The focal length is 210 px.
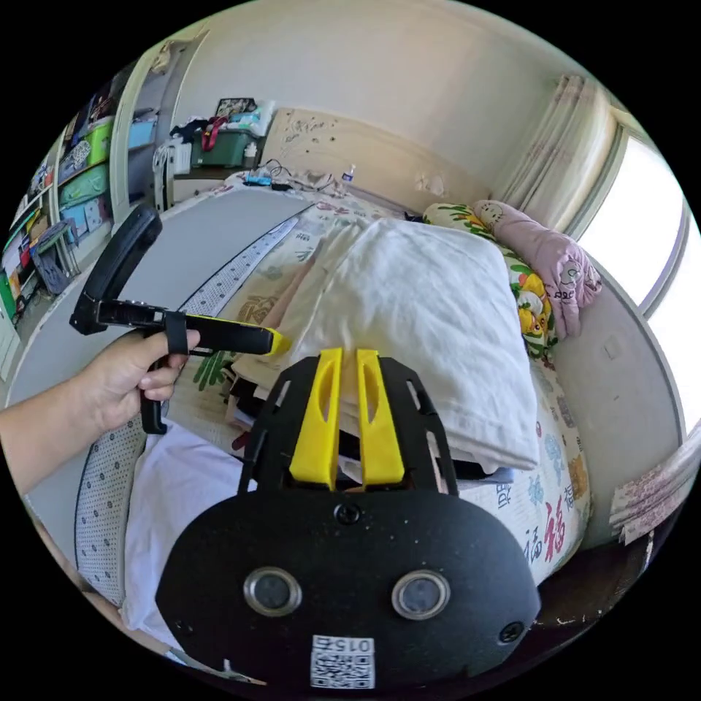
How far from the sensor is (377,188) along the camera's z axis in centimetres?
216.8

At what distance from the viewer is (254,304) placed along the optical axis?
60.5 centimetres

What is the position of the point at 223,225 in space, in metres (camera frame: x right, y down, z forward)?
(-0.668, -0.679, 0.817)

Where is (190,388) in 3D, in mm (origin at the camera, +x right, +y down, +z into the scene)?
(-381, 67, 400)

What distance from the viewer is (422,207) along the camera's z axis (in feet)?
7.535

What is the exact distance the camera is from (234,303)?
1.893 ft

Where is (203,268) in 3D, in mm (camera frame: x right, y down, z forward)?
(-549, -331, 605)

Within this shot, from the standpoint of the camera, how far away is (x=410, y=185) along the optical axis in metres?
2.098

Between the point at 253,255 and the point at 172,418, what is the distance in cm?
67.9

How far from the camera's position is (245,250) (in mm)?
743

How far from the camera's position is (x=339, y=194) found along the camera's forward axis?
5.965 feet

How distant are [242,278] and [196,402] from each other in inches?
18.14

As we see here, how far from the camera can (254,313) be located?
58.4 cm

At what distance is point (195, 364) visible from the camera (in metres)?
0.435
